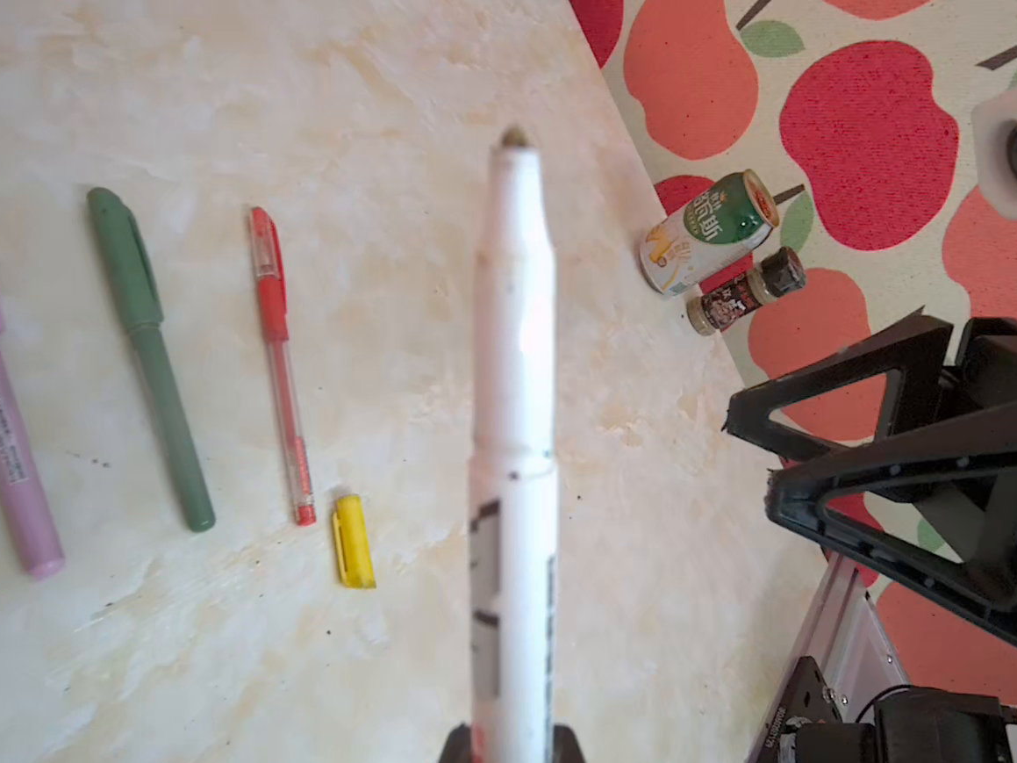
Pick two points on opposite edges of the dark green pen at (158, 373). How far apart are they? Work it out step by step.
True span: about 13.9 cm
Edge pixels: (104, 188), (204, 530)
Span in pixels = sqrt((204 - 104)^2 + (530 - 188)^2) = 356 px
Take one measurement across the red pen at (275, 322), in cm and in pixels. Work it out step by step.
True span: about 15.0 cm
Edge pixels: (260, 208), (302, 525)
Span in pixels = sqrt((302 - 260)^2 + (525 - 208)^2) = 320 px
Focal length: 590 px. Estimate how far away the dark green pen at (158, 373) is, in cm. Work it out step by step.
Distance = focal length * true span / span in pixels = 590 * 13.9 / 356 = 23.0 cm
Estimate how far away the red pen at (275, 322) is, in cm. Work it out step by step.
Distance = focal length * true span / span in pixels = 590 * 15.0 / 320 = 27.7 cm
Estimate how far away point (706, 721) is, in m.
0.422
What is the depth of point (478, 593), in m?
0.067
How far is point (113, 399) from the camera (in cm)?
23.5
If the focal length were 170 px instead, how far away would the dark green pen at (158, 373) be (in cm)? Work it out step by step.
Distance = focal length * true span / span in pixels = 170 * 13.9 / 356 = 6.6 cm
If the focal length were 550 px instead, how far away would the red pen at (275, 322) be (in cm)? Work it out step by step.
Distance = focal length * true span / span in pixels = 550 * 15.0 / 320 = 25.8 cm
